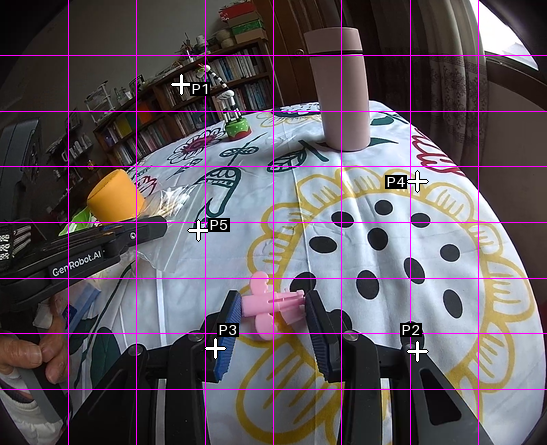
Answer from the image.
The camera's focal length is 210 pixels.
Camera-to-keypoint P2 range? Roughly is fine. 6cm
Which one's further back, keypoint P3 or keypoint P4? Keypoint P4
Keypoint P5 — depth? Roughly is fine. 20cm
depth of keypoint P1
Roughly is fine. 107cm
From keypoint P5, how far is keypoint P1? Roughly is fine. 152cm
